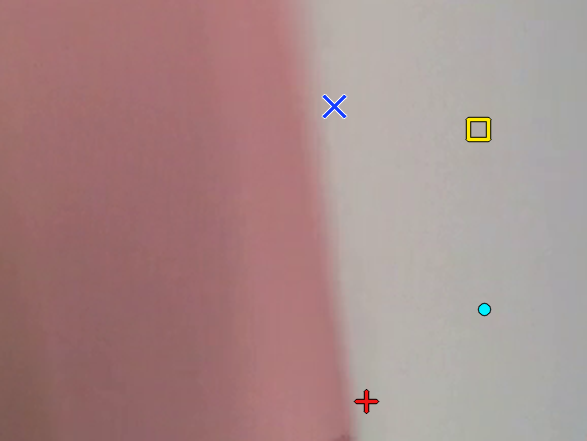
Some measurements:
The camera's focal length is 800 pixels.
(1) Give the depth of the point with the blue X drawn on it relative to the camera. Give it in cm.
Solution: 29.7 cm
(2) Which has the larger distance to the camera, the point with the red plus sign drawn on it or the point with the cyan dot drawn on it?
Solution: the point with the cyan dot drawn on it
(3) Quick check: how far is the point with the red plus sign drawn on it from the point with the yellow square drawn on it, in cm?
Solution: 13.7 cm
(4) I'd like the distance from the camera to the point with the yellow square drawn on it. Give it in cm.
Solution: 37.3 cm
